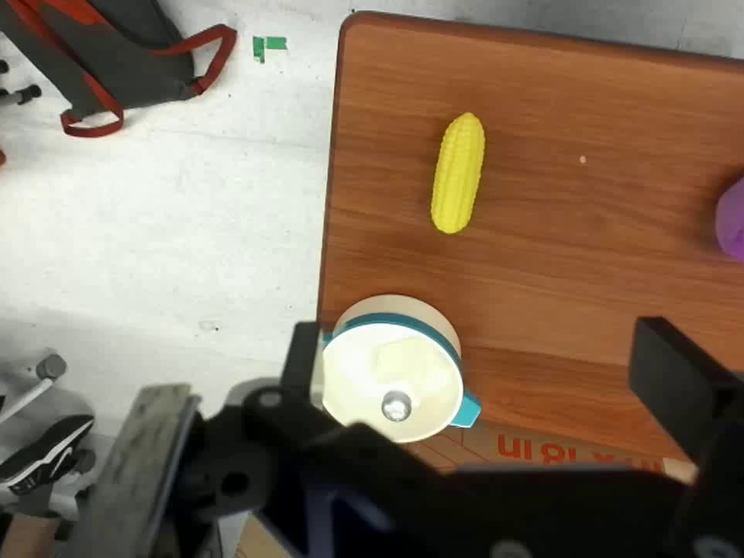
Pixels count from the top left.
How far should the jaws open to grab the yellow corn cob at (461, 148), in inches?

That'd be about 1.2 in.

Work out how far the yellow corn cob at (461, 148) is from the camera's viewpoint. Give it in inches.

Estimated at 15.5 in.

